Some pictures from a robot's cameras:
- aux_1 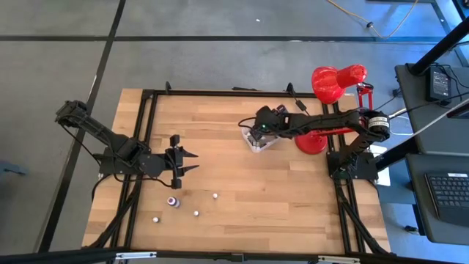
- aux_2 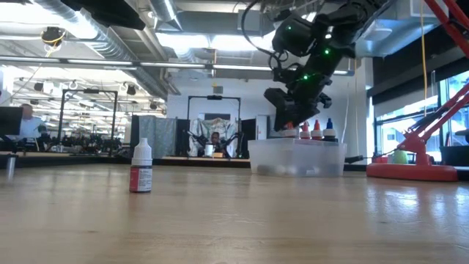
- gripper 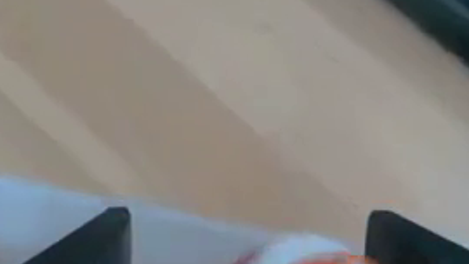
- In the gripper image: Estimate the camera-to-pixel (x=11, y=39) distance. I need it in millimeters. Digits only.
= 224
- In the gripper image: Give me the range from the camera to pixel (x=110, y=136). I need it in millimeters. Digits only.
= 217
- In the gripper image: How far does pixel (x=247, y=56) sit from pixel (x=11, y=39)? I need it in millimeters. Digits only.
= 99
